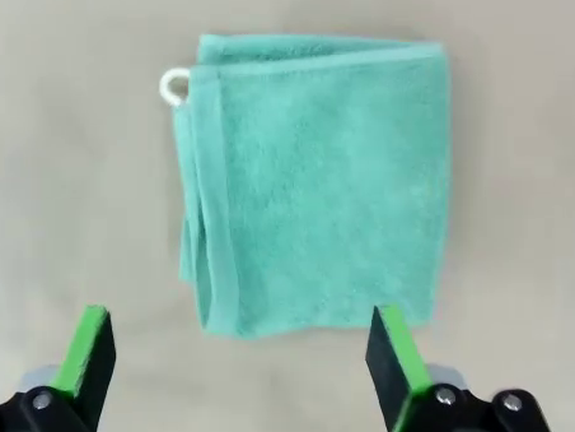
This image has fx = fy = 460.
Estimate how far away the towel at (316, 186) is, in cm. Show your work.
True size: about 18.4 cm
Endpoints: (183, 186), (450, 186)
Apparent size = 450 - 183 = 267 px
Depth = focal length * true size / apparent size = 460 * 18.4 / 267 = 31.7 cm
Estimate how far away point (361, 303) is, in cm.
31.2
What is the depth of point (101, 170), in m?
0.348
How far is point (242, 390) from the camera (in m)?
0.362
